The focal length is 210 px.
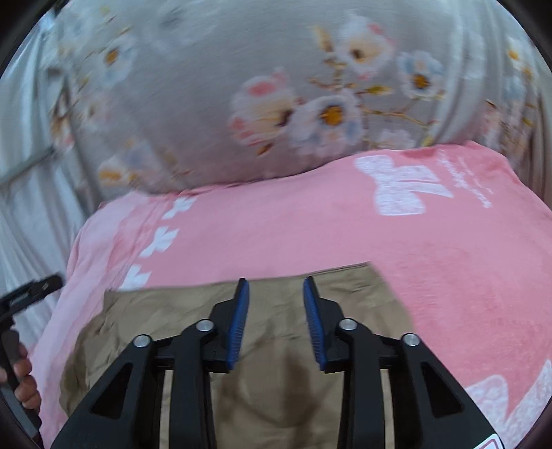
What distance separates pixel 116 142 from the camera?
49.9 centimetres

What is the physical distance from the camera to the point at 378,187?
17.55 inches

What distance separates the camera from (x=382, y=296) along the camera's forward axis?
19.5cm

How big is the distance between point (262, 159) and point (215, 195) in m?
0.176

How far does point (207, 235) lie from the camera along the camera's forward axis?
1.556ft

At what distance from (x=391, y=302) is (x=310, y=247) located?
18.3 centimetres

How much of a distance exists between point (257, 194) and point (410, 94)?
524 mm

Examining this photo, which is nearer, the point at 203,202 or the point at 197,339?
the point at 197,339

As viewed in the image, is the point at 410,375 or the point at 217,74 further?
the point at 217,74

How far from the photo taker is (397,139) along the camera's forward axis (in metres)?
0.527

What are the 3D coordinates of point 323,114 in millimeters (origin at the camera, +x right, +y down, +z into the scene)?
(116, -298, 474)

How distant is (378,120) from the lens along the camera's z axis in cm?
49.8

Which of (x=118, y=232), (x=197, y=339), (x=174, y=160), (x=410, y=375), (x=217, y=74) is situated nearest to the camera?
(x=410, y=375)

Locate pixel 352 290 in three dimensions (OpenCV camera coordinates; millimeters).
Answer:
(79, 62, 210)

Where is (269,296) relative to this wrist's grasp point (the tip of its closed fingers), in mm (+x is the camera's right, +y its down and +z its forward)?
(-11, 43, 129)

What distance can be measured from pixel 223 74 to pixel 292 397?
1.870ft

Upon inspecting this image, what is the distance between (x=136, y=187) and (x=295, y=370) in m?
0.773

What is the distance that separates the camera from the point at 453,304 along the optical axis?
194 mm

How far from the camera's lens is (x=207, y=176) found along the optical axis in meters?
0.622

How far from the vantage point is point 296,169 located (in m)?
0.603

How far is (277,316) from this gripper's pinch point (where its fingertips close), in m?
0.116

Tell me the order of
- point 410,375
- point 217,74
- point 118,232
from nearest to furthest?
point 410,375, point 217,74, point 118,232

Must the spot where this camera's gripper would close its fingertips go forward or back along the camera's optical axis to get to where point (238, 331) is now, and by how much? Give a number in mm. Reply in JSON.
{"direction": "back", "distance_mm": 46}

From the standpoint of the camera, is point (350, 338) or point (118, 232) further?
point (118, 232)

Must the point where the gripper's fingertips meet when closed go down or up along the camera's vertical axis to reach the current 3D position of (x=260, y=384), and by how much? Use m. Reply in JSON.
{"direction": "down", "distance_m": 0.102}

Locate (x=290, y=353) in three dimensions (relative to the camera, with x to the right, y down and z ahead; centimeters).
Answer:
(1.2, 11.8, 18.3)

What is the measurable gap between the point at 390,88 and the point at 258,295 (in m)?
0.592
